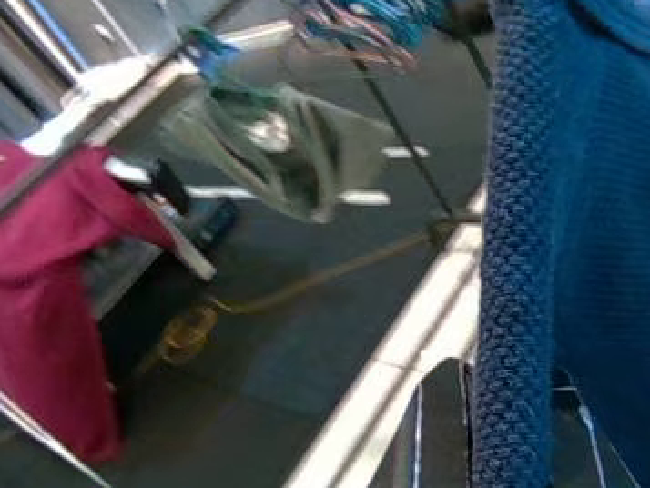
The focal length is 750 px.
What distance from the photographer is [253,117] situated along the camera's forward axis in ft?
3.269

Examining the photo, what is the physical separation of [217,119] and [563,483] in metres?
0.966

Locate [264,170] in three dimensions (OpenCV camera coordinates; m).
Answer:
(-0.077, -0.097, 1.003)

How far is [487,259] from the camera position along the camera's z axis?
0.251ft

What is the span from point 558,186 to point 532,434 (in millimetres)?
27

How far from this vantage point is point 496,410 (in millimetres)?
72

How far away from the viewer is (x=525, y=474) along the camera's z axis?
6.9 centimetres

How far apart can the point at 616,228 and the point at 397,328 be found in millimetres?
1405

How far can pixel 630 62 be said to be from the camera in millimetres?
104

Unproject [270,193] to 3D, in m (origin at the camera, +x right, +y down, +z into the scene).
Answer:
(-0.070, -0.066, 1.013)

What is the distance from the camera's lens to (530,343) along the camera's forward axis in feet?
0.241

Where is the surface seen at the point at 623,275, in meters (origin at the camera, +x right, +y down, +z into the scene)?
(0.048, 0.005, 0.114)

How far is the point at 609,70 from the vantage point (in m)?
0.099

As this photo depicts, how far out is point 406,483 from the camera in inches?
2.87

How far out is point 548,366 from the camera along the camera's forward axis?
74mm

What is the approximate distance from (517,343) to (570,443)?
0.013m
